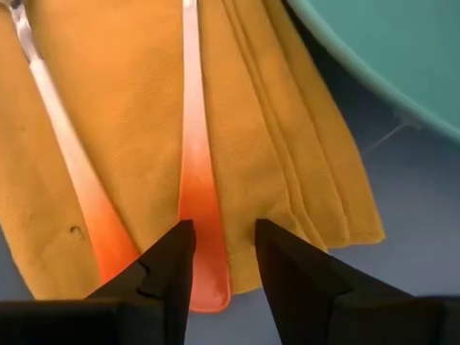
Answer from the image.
The orange napkin at (122,114) sits, compared with the utensil handle at (195,172), to the left in the photo.
Vertical direction of the utensil handle at (195,172) from the orange napkin at (122,114) in the frame: down
